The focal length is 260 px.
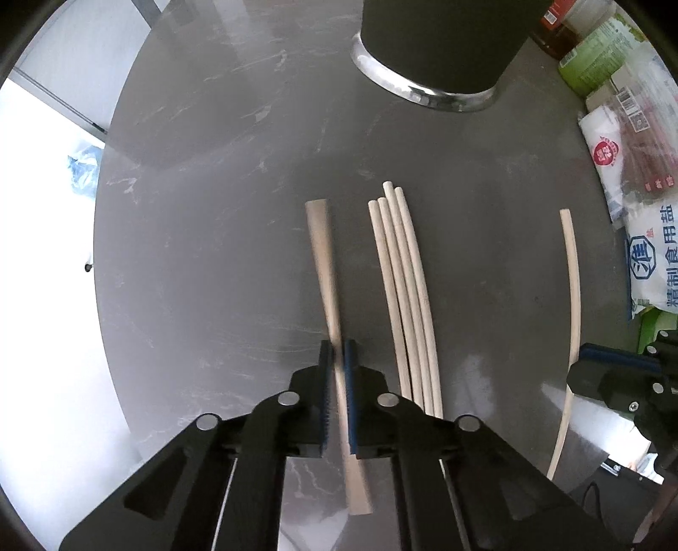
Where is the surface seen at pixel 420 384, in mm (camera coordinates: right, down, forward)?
(42, 53, 127)

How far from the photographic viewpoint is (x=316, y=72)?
0.134 metres

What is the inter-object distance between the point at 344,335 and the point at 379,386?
43 mm

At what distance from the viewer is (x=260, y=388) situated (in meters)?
0.127

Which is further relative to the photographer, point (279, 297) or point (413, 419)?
point (279, 297)

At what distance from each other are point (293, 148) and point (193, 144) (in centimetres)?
7.0

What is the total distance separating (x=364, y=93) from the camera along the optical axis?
133 mm

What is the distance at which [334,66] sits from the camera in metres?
0.134

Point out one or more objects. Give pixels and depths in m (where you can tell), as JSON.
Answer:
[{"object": "chopstick", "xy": [326, 271], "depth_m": 0.129}, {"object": "box", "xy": [593, 64]}, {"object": "tall holder", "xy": [441, 43]}, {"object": "chopsticks", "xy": [407, 297], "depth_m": 0.129}, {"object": "bench", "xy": [212, 254], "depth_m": 0.130}, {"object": "salt bag", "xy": [653, 254]}]

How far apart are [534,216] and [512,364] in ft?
0.306

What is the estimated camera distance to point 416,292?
128mm

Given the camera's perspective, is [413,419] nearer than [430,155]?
Yes

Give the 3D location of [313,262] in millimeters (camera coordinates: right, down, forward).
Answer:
(-14, -10, 130)

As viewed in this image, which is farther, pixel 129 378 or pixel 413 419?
pixel 129 378

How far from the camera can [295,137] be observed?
13.2 cm

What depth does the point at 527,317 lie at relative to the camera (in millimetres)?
127

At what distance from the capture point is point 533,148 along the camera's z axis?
13.2cm

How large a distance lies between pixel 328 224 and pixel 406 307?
0.057 metres
